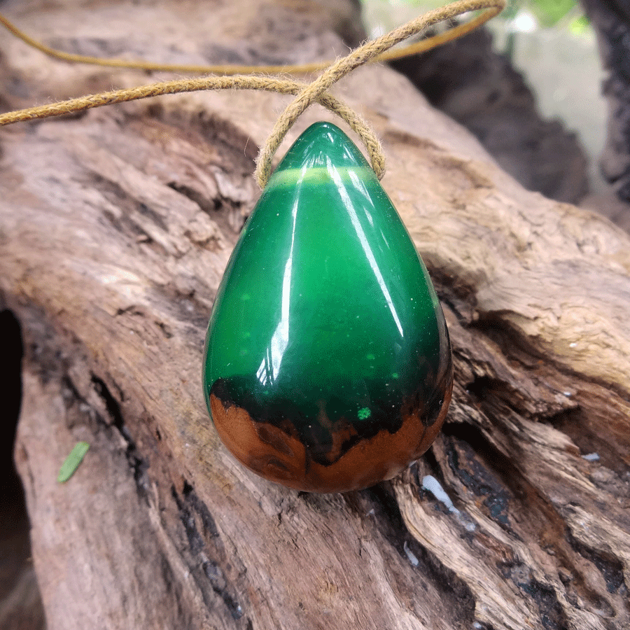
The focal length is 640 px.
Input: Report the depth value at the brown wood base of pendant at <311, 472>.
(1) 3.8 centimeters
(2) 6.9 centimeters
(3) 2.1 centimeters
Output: (2) 6.9 centimeters
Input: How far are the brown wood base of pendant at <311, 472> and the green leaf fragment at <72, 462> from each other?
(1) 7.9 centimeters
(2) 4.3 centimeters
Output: (2) 4.3 centimeters
